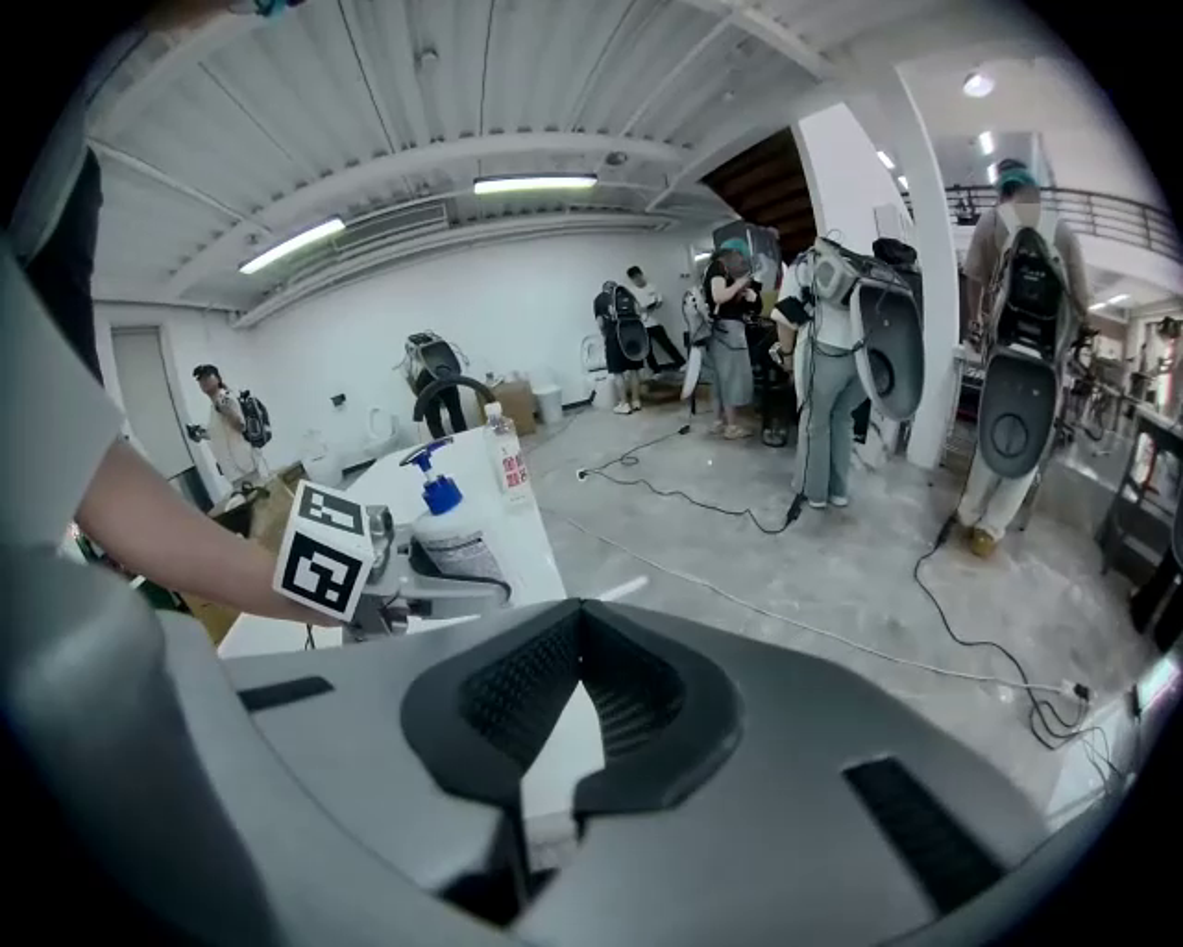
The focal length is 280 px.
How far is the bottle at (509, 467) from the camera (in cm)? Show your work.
Real size ≈ 20.9 cm
Edges: (491, 404), (520, 505)
Apparent size = √((520 − 491)² + (505 − 404)²) = 105 px
Distance = focal length × real size / apparent size = 280 × 20.9 / 105 = 55.7 cm
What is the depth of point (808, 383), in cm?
106.9
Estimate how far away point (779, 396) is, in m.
1.952
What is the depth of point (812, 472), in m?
1.177
